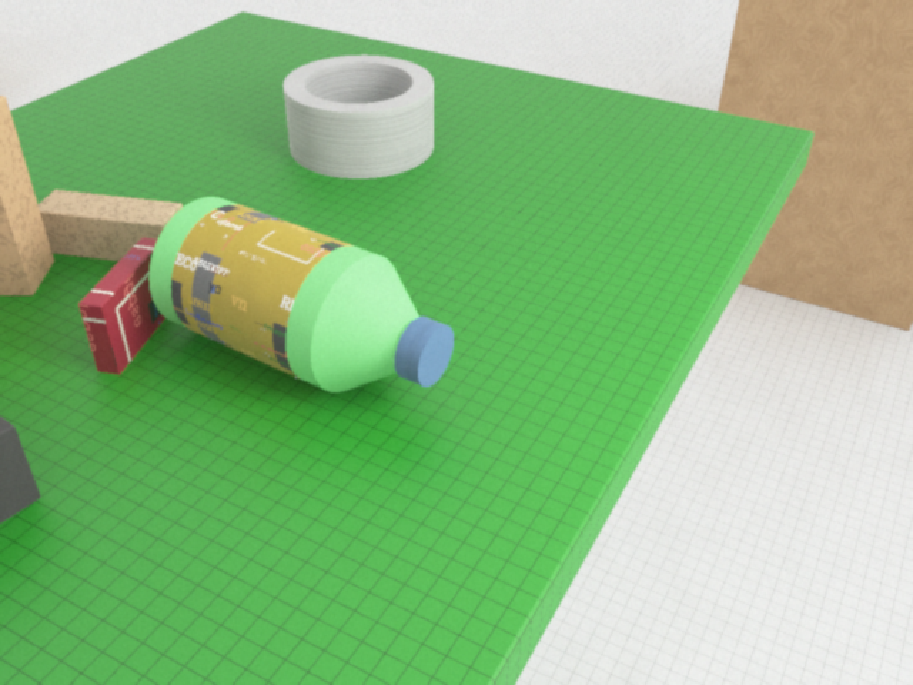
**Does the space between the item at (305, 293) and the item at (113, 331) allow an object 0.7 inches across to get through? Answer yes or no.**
No.

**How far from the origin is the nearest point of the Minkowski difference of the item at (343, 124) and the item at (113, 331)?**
6.8 inches.

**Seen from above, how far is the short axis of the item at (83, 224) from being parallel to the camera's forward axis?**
11 deg.

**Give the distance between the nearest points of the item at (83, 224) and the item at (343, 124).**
4.6 inches.

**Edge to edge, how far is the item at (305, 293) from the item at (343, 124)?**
5.5 inches.

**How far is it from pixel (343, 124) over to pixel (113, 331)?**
9.1 inches.

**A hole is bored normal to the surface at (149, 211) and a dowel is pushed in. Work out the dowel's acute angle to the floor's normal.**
0 deg.

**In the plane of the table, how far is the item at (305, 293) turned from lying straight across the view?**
32 deg.

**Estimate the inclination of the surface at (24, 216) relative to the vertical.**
0 deg.

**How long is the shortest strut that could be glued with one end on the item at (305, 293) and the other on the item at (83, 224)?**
2.1 inches.

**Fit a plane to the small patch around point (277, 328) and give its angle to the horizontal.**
74 deg.

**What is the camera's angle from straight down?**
53 deg.

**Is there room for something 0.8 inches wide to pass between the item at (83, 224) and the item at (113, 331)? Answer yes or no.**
Yes.

